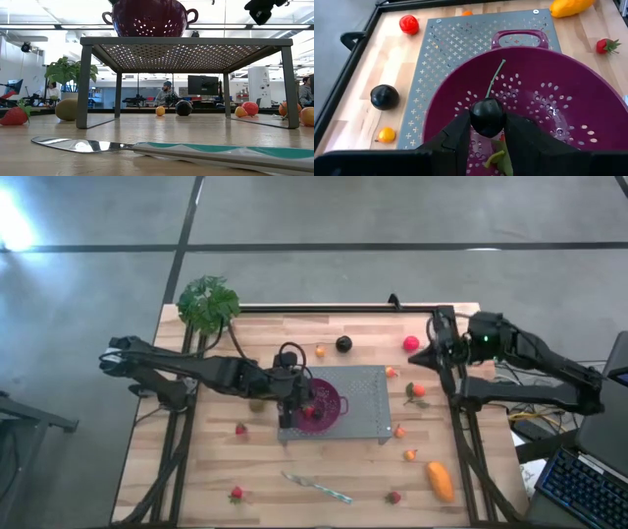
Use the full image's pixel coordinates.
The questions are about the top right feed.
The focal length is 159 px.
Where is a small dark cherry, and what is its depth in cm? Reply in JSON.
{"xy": [486, 117], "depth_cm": 9.8}
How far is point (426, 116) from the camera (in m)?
0.128
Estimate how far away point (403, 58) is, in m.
0.444
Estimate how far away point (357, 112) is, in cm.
38.2
